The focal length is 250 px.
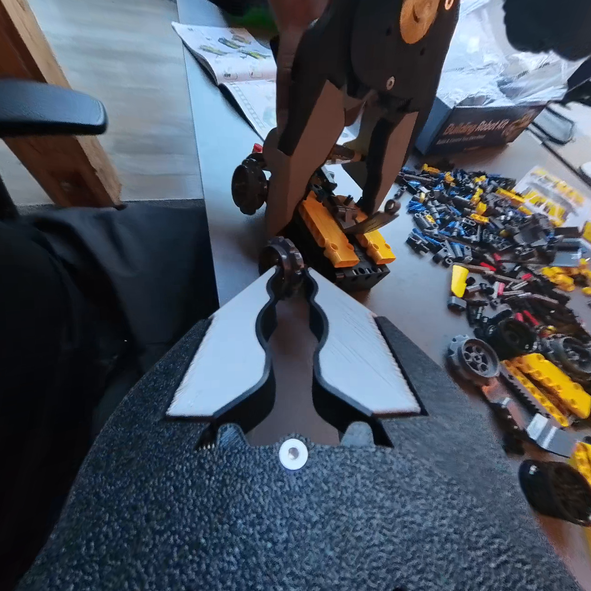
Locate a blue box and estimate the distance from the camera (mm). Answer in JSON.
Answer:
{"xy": [479, 128], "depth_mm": 334}

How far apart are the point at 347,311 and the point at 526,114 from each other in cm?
48.9

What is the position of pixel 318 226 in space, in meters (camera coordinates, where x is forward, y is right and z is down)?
(0.172, 0.016, -0.048)

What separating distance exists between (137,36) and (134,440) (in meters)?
2.819

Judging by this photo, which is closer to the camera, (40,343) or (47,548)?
(47,548)

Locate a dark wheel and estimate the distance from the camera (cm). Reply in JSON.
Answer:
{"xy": [281, 255], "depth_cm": 14.4}

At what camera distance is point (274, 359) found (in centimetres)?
17.2

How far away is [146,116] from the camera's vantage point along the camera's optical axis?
53.65 inches

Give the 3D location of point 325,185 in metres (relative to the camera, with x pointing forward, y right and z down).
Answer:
(0.229, 0.028, -0.101)

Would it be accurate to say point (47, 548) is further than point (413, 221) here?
No

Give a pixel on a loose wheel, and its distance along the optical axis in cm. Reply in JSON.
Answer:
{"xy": [476, 355], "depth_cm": 19.1}

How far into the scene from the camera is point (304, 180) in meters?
0.161

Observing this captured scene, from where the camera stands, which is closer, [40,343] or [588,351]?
[40,343]

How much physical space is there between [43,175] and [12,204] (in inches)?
26.07

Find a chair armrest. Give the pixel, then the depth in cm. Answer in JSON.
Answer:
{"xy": [48, 108], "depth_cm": 28.5}

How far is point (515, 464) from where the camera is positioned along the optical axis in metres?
0.168

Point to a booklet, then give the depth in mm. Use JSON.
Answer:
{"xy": [236, 64], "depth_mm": 345}

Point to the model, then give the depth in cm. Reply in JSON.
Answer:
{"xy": [345, 249], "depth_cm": 17.1}

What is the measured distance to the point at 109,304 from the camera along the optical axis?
0.256 meters

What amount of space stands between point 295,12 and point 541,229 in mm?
321

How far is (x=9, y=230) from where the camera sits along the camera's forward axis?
0.211 meters

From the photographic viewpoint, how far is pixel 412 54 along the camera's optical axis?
13.8 centimetres

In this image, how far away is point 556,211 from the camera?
0.338 meters
